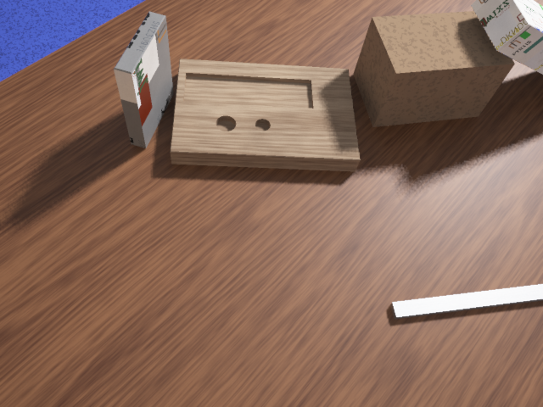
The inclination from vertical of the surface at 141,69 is 0 deg.
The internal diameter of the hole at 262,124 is 0.013 m.
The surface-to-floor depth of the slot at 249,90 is 0.004 m.
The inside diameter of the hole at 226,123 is 0.016 m.
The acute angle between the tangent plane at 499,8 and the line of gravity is 28 deg.
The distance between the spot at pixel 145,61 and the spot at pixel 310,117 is 0.141 m.
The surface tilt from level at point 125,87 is 90 deg.
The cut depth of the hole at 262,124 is 0.005 m.
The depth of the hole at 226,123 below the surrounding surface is 0.006 m.
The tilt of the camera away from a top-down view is 31 deg.
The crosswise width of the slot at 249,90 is 0.032 m.
